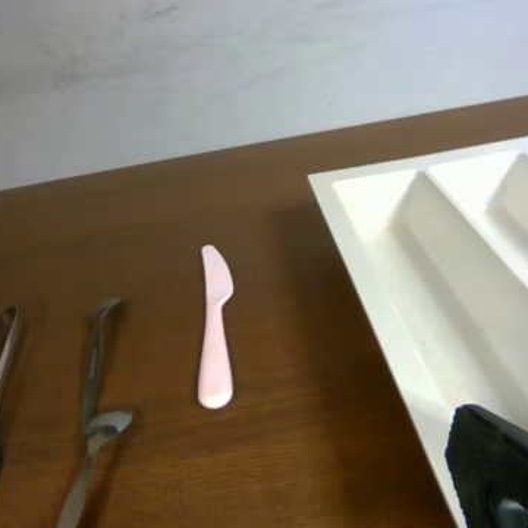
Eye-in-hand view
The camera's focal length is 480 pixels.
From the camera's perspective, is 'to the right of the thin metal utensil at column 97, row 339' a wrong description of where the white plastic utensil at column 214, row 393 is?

no

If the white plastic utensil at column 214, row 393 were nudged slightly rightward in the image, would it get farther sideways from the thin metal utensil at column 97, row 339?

yes

